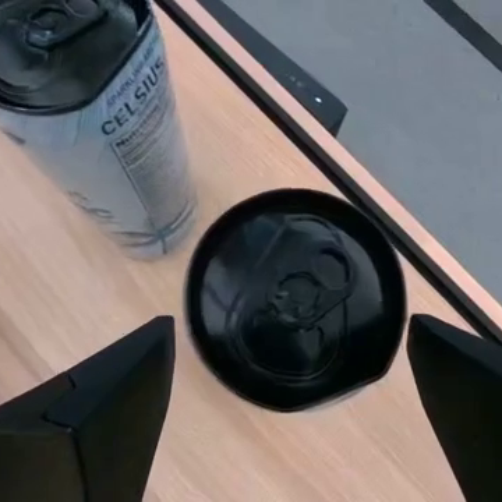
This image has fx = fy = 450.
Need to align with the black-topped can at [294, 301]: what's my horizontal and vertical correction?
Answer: left by 1 mm and up by 6 mm
